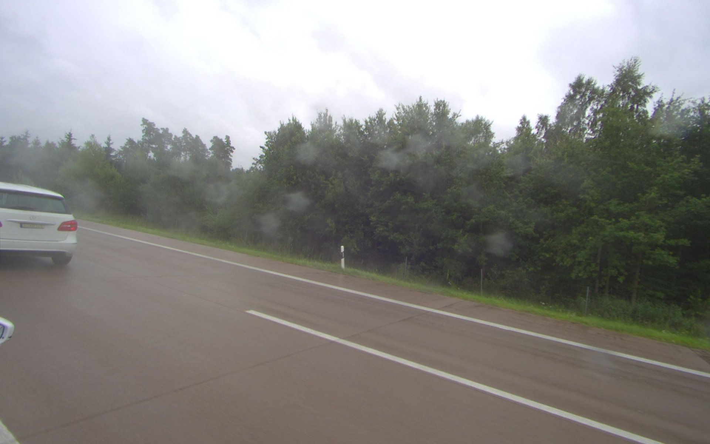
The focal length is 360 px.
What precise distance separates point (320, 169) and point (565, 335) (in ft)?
89.4

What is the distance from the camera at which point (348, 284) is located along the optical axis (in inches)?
420

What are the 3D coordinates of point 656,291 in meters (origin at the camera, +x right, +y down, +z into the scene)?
(18.04, 3.43, 21.96)

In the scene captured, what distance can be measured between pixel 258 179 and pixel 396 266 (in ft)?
55.3

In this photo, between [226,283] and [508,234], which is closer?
[226,283]

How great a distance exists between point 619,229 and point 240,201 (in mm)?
30972

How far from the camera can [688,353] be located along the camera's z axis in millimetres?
7493

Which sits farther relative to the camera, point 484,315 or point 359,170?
point 359,170

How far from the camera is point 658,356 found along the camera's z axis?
678cm

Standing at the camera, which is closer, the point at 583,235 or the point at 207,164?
the point at 583,235

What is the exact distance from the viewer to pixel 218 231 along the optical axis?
37.1 metres

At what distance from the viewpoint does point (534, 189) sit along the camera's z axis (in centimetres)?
2896

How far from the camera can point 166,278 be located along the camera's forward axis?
7707 mm

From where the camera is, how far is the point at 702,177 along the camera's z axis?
22.3 meters

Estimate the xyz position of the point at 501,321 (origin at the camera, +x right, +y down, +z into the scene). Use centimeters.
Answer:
(320, 190, 807)

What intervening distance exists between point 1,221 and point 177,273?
343 cm

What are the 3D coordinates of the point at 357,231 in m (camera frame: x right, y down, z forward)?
(0.03, -0.02, 29.17)

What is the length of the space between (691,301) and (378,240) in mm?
19599

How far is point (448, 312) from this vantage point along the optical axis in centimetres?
821

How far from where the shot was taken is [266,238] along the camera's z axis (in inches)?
1400

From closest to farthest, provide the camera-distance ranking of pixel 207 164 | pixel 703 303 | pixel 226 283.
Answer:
pixel 226 283
pixel 703 303
pixel 207 164

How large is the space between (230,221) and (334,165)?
38.3 ft

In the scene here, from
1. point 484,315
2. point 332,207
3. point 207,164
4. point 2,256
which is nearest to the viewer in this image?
point 2,256
